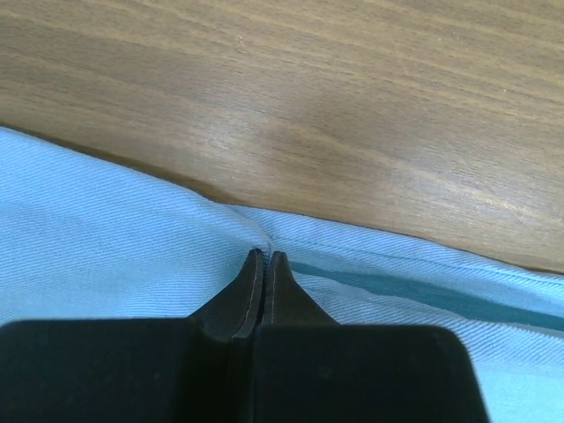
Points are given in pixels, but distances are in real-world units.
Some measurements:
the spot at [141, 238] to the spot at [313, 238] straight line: 8.1cm.
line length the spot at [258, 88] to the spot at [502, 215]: 13.4cm.
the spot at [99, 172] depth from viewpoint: 15.8cm.
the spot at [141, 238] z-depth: 16.1cm.
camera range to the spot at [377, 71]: 15.8cm.
